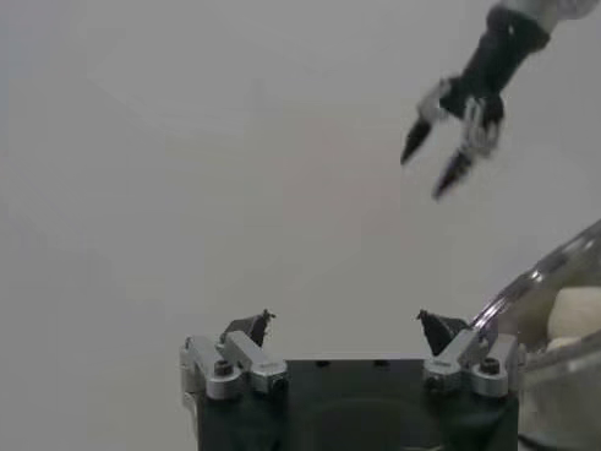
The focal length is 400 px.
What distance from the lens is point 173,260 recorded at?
2.224 feet

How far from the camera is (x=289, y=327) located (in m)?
0.65

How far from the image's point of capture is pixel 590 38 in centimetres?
76.1

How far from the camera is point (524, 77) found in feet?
2.43

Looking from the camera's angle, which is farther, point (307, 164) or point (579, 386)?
point (307, 164)

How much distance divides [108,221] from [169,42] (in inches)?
13.55

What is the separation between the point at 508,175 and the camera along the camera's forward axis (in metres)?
0.70

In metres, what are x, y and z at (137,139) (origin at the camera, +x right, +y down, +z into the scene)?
(-0.282, -0.150, 0.716)

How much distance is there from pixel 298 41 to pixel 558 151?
52.4 centimetres

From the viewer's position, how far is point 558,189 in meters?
0.69

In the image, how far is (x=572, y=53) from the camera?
2.473ft

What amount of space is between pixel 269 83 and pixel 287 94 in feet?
0.12

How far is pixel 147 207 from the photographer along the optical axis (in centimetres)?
69.4

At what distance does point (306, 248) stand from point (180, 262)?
0.21m

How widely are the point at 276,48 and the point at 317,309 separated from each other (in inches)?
18.97

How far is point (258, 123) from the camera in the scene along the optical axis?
72.3cm

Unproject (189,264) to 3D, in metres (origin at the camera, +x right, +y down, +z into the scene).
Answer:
(-0.183, 0.064, 0.676)

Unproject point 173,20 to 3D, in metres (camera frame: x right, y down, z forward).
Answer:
(-0.236, -0.381, 0.761)

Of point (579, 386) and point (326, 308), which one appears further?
point (326, 308)

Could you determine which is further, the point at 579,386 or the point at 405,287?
the point at 405,287

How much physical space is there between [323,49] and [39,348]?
0.70 meters
